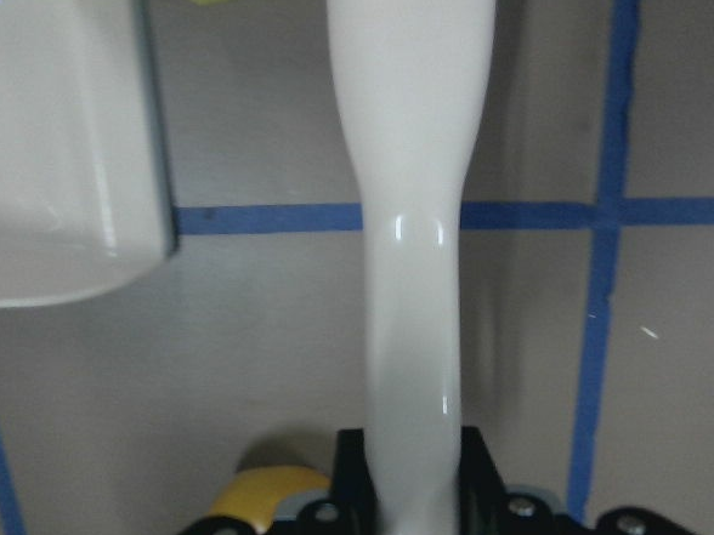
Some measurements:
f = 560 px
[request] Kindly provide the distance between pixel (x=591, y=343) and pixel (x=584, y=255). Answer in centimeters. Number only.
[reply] 3.6
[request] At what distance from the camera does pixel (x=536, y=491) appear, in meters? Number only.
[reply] 0.119
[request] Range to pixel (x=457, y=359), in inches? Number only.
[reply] 5.3
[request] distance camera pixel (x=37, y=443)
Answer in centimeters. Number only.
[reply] 22.9
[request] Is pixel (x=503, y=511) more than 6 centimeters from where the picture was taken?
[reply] yes
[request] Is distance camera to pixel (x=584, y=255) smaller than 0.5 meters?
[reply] yes
